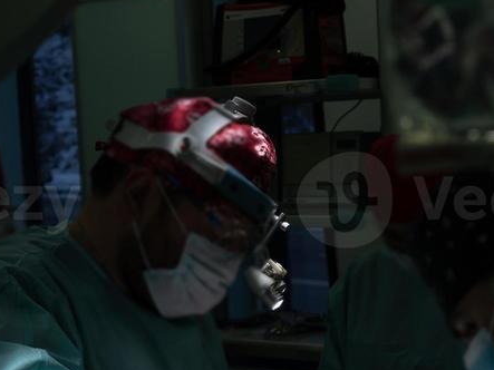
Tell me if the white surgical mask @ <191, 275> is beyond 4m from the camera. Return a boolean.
False

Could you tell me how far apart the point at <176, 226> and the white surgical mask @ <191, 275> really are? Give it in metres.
0.07

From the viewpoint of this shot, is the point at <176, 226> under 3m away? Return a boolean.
True

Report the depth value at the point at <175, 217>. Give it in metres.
1.77

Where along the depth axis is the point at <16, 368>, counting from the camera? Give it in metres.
1.64

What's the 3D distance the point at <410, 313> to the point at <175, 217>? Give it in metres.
0.86

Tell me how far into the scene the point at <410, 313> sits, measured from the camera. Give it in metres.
2.53

